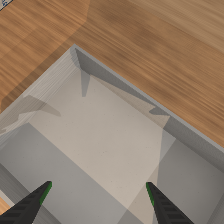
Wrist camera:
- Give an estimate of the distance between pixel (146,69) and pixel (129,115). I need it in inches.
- 3.4 in
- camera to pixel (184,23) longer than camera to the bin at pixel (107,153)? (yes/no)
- yes
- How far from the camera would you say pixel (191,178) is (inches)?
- 9.6 in
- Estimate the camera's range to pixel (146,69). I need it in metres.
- 0.301 m
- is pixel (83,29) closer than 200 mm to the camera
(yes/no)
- no
